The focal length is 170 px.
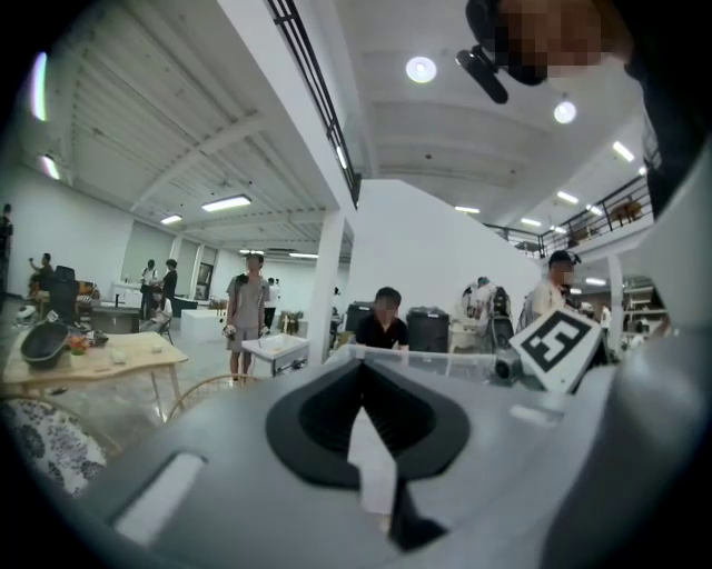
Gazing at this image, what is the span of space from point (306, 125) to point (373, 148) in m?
4.177

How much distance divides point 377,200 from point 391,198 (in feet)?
0.910

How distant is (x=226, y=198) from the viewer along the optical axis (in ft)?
6.522

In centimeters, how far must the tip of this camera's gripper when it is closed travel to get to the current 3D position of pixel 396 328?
133.3

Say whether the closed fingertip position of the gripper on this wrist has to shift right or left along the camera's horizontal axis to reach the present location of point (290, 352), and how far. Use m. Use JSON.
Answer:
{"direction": "left", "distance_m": 0.727}

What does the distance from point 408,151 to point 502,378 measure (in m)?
6.287

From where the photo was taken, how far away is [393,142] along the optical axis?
4.388 meters

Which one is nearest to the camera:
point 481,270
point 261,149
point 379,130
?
point 261,149

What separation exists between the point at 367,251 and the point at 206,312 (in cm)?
389.6

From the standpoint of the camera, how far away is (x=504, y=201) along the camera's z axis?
5.343 m

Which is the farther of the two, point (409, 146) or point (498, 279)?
point (409, 146)

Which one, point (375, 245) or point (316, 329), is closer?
point (316, 329)

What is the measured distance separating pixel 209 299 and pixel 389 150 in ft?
25.344

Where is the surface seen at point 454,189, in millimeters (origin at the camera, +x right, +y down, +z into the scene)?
(3887, -3555, 5748)

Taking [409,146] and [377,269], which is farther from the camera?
[409,146]

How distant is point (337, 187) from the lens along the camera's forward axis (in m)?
2.073

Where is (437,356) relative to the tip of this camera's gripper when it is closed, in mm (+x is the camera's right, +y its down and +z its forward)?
(287, 237, 441)

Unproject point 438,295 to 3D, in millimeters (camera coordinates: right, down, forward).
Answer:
(1429, 309, 2777)

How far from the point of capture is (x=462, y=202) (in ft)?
20.641

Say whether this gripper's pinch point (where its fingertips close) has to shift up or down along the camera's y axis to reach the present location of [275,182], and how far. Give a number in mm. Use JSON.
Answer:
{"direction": "up", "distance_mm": 1442}

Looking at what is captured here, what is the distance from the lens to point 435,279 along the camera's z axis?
2.828 m

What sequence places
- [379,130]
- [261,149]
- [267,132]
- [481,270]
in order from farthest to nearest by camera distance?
[379,130]
[481,270]
[261,149]
[267,132]

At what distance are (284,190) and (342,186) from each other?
3.045 feet

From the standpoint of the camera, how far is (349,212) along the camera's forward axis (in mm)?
2760

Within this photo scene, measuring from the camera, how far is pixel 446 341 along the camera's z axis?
78.36 inches

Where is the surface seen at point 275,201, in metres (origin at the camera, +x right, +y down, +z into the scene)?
(-1.452, -1.342, 2.638)

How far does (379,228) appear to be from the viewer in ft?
10.270
